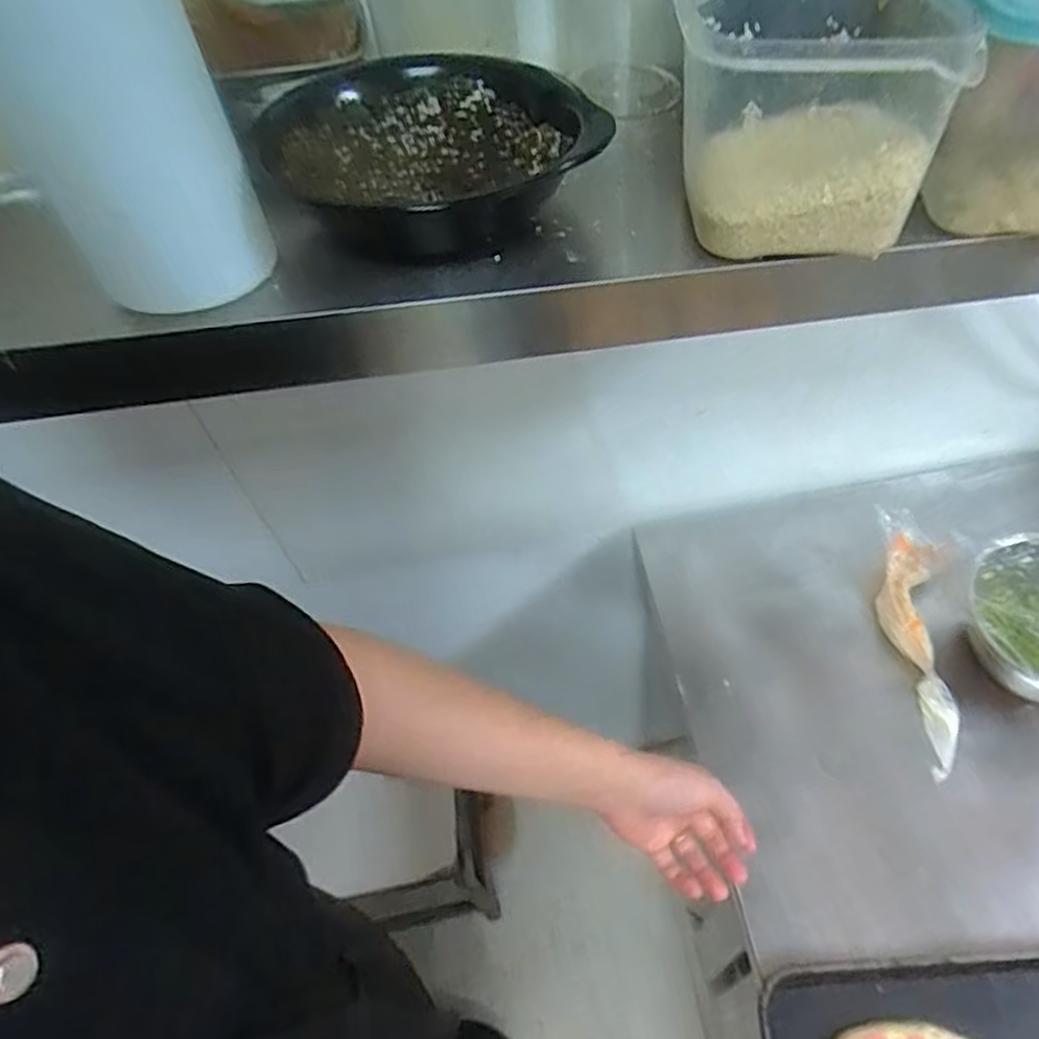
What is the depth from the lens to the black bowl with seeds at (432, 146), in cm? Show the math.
Edge pixels: (249, 135), (615, 135)
Real size across the line of sight: about 16.8 cm
Size in pixels = 615 - 249 = 366 px
Focal length: about 710 px
Depth = focal length * real size / size in pixels = 710 * 16.8 / 366 = 32.6 cm
